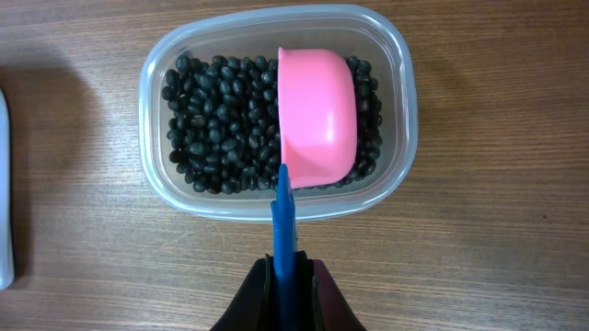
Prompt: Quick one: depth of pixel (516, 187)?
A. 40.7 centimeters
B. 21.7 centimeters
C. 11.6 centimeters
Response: B

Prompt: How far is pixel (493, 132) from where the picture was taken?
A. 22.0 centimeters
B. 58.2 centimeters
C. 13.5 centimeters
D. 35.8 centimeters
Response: A

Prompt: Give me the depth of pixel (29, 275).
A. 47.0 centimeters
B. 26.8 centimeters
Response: B

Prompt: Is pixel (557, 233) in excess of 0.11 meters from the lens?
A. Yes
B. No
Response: A

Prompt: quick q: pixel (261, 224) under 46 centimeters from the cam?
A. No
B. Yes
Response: B

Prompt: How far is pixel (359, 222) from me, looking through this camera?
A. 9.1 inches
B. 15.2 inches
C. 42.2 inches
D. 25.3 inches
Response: A

